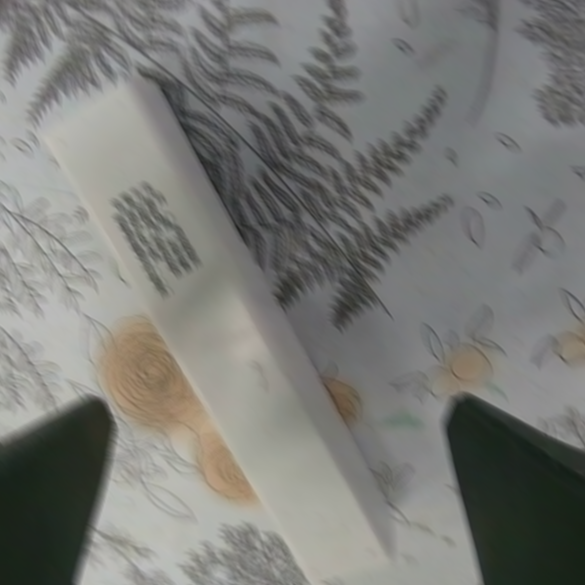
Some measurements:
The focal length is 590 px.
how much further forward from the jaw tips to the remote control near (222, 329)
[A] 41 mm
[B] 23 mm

B

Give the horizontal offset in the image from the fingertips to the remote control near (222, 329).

left 15 mm

